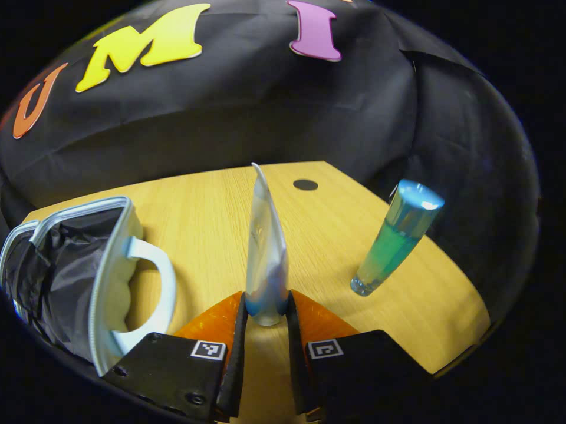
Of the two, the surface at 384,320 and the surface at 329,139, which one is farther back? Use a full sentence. Of the pair the surface at 384,320 and the surface at 329,139, the one farther out is the surface at 329,139.
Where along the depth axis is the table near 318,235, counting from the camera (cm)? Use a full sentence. The picture puts the table near 318,235 at a depth of 26.4 cm.
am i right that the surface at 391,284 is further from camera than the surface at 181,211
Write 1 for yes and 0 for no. 0
